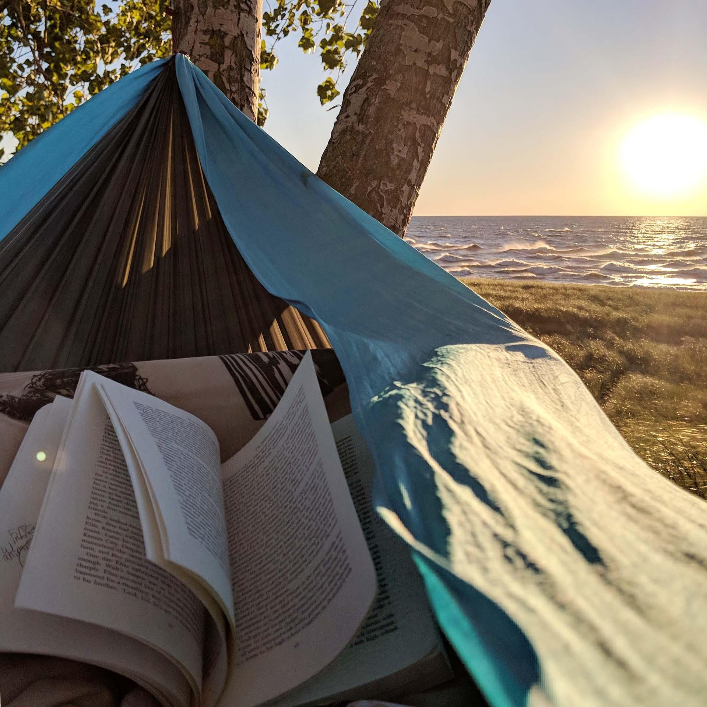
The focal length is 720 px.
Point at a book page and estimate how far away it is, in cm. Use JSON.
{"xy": [106, 548], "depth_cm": 44.2}
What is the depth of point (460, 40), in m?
0.56
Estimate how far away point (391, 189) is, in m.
0.57
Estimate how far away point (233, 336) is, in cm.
51.9
